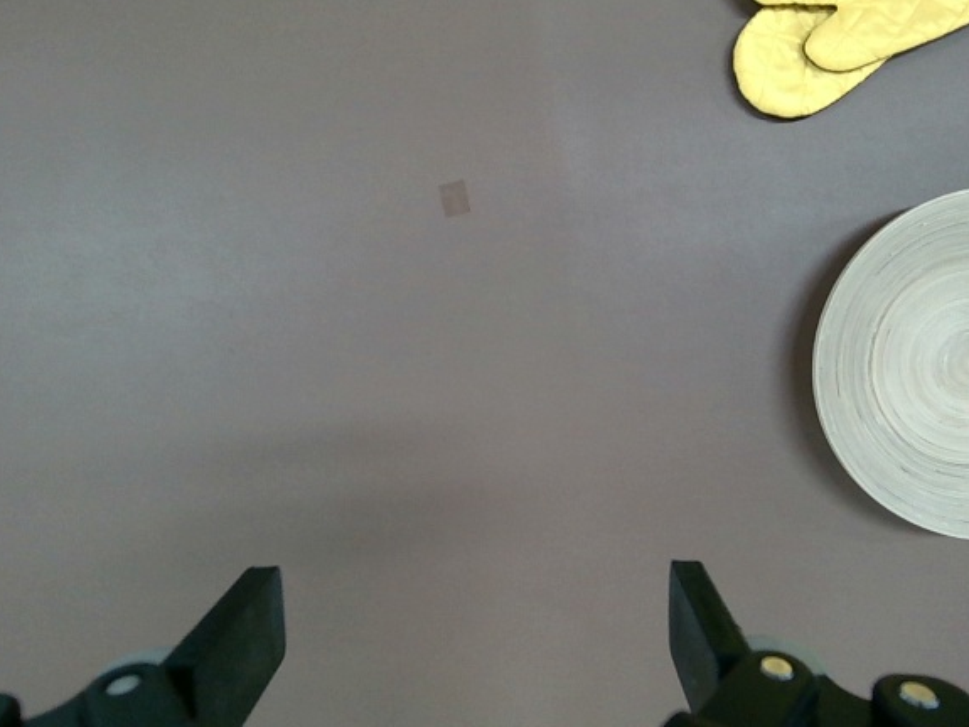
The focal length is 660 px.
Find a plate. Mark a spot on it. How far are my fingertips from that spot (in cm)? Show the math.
Where the fingertips would meet: at (479, 576), depth: about 16.4 cm
Plate: at (932, 371), depth: about 56.5 cm
Ahead = object depth - fingertip depth = 56.5 - 16.4 = 40.1 cm
Right of the fingertips: about 36.9 cm
Down from the fingertips: about -2.5 cm
Total distance = sqrt(ahead^2 + right^2 + down^2) = sqrt(40.1^2 + 36.9^2 + (-2.5)^2) = 54.6 cm
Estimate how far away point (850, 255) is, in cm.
57.7
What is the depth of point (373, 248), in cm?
59.4
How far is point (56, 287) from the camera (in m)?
0.609
